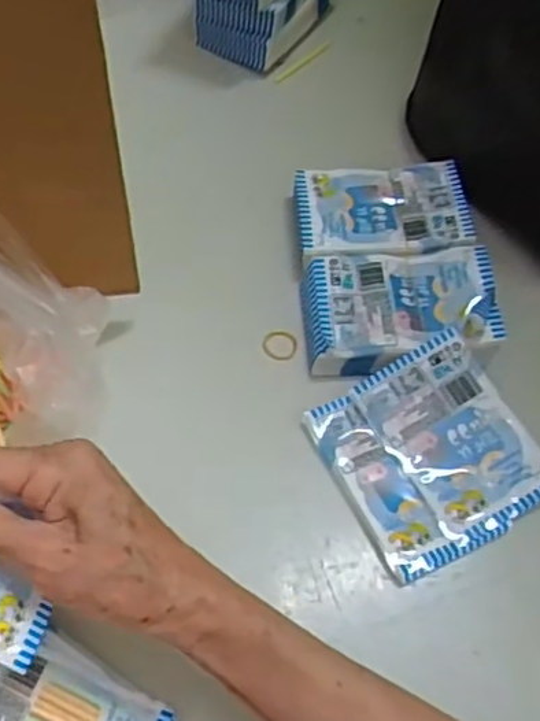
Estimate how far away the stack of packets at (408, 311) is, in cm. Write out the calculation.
Opposite edges: (302, 318), (497, 303)
Real span ≈ 11.6 cm
Span in the image = √((497 - 302)² + (318 - 303)²) = 196 px
Focal length ≈ 780 px
Distance from the camera = focal length × real span / span in the image = 780 × 11.6 / 196 = 46.2 cm
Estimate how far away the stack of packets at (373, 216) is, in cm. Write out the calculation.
Opposite edges: (294, 216), (469, 205)
Real span ≈ 11.2 cm
Span in the image = √((469 - 294)² + (216 - 205)²) = 175 px
Distance from the camera = focal length × real span / span in the image = 780 × 11.2 / 175 = 49.9 cm
